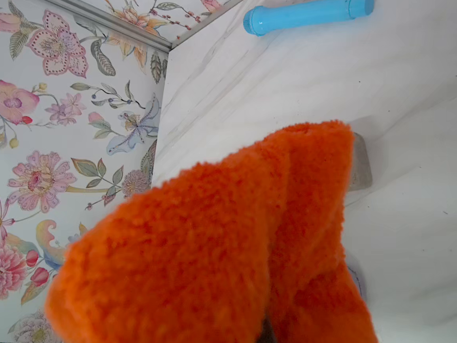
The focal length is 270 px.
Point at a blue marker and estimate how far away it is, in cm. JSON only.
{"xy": [335, 9], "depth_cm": 37.0}
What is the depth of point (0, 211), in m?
0.664
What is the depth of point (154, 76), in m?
0.926
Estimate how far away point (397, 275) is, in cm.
28.9
